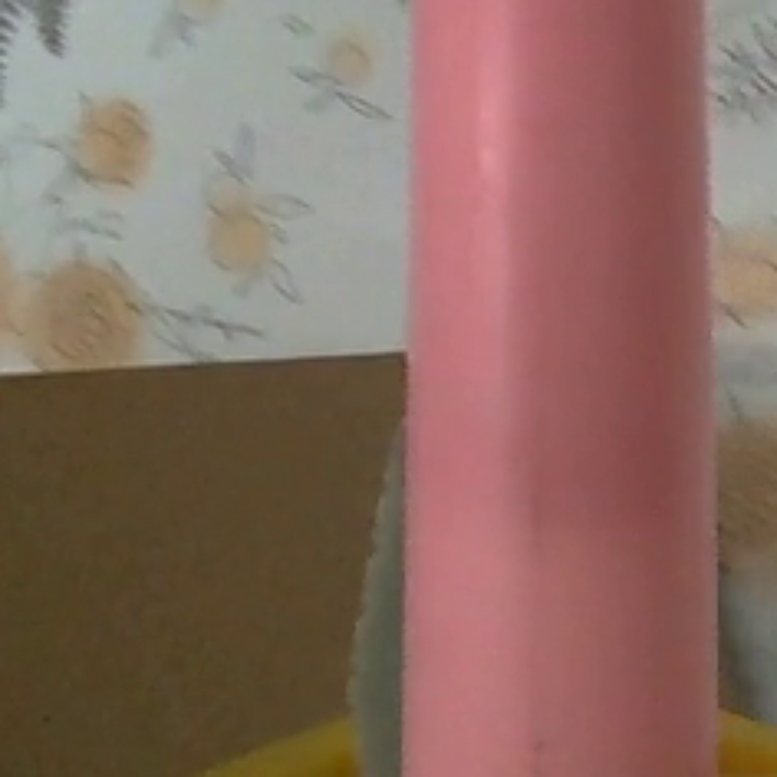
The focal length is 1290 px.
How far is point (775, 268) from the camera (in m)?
0.224
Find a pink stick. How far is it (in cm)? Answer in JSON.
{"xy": [561, 663], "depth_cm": 5.1}
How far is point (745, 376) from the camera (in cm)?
22.5
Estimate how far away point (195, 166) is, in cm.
26.8
